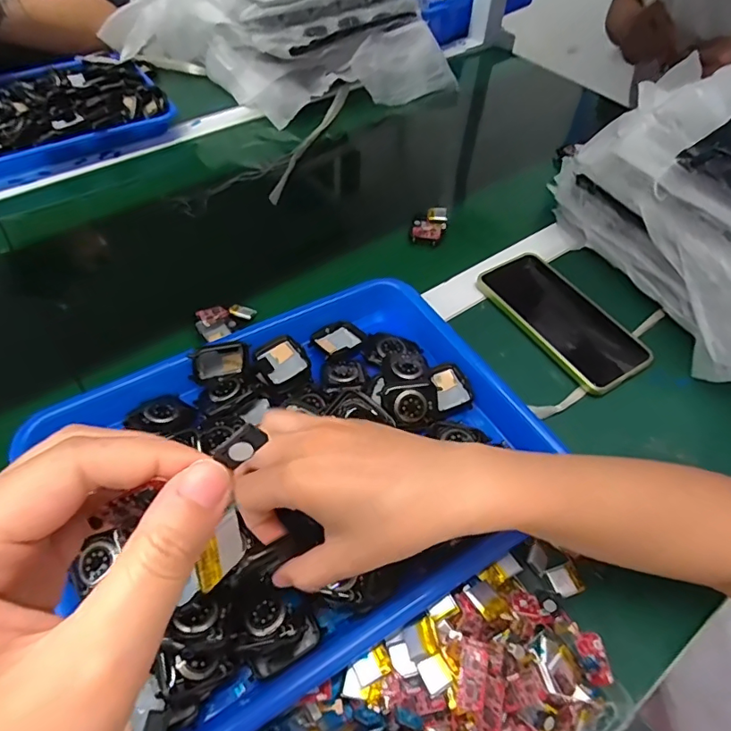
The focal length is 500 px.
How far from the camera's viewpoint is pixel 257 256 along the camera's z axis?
1205 millimetres

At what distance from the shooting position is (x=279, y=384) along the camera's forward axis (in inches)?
15.30

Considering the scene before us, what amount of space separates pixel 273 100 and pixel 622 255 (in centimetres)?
48.3

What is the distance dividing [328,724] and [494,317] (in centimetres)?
34.3

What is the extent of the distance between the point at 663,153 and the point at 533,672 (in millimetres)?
394

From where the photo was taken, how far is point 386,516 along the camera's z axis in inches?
9.46

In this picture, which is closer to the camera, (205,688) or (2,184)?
(205,688)

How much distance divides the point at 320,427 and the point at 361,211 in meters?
1.62

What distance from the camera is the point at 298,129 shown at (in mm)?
687

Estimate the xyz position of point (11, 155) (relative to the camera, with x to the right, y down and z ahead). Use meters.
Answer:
(-0.412, -0.243, 0.585)

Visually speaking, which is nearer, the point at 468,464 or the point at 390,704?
the point at 468,464

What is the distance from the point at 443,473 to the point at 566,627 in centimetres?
15.2

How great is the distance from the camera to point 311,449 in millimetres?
250

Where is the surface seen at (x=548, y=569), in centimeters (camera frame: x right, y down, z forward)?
(12.2, 13.7, 33.7)

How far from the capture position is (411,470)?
247mm

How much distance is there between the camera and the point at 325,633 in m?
0.29

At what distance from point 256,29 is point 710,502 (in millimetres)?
737

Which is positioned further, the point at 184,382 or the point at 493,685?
the point at 184,382

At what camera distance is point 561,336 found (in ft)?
1.90

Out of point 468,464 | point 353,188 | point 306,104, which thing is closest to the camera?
point 468,464

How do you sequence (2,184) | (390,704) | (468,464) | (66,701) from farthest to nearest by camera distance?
1. (2,184)
2. (390,704)
3. (468,464)
4. (66,701)

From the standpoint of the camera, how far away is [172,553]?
0.413 ft

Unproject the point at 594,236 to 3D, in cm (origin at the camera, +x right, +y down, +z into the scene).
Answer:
(23.1, -13.0, 50.6)
